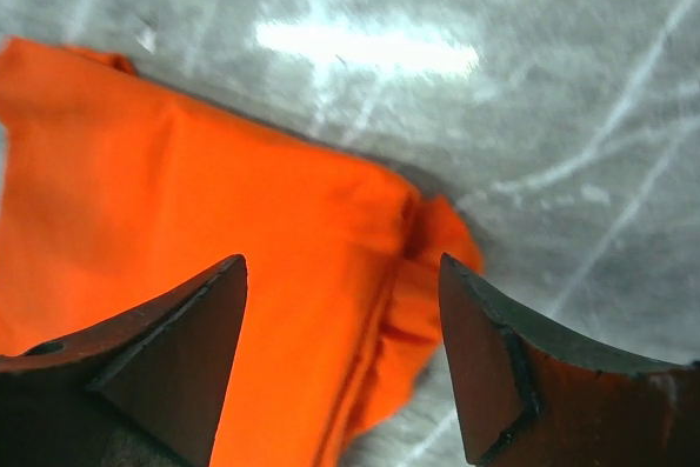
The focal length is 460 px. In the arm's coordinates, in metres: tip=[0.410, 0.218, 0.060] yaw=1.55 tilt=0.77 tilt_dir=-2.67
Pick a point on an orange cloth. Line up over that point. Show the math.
Orange cloth: pixel (137, 184)
Where the gripper would land: (365, 251)
Offset right in the image ≈ -0.110 m
Offset up in the image ≈ 0.018 m
Image right, in the arm's axes = (cos(yaw), sin(yaw)) = (cos(1.55), sin(1.55)) = (0.021, 1.000)
Image up, in the arm's axes = (-sin(yaw), cos(yaw)) = (-1.000, 0.021)
Move = offset right × image right + offset up × image up = -0.110 × (0.021, 1.000) + 0.018 × (-1.000, 0.021) = (-0.020, -0.110) m
Goal = tip + move = (0.410, 0.218) + (-0.020, -0.110) = (0.390, 0.108) m
Length of the move = √((-0.020)² + (-0.110)²) = 0.112 m
Lined up already (within 0.02 m)? 0.112 ≥ 0.02, so no
